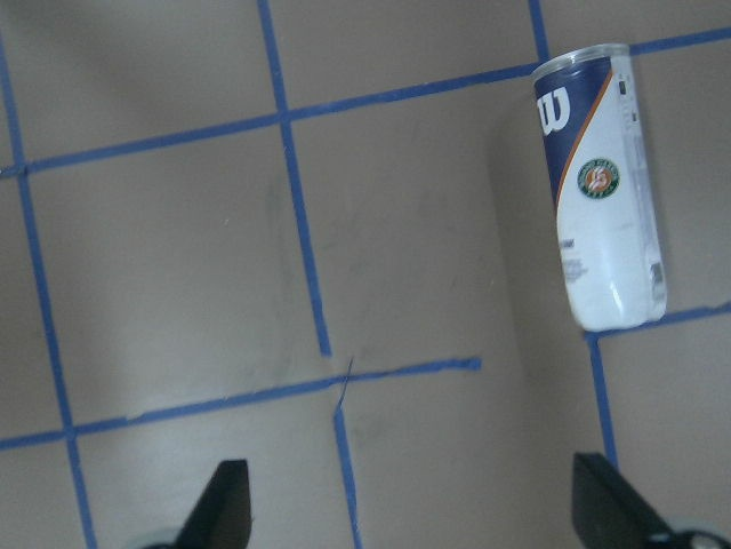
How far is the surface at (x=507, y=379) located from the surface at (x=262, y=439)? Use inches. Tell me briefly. Estimated: 9.1 inches.
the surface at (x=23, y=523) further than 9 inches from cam yes
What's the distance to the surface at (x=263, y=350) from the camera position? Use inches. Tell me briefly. About 19.0 inches.
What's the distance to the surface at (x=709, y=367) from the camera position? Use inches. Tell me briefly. Maybe 19.0 inches.
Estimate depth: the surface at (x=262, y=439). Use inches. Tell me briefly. I'd estimate 19.1 inches.
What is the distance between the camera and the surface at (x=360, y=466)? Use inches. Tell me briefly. I'd say 19.2 inches.
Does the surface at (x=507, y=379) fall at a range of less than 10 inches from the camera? no
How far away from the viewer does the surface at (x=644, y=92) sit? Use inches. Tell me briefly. The camera is 18.5 inches from the surface at (x=644, y=92).
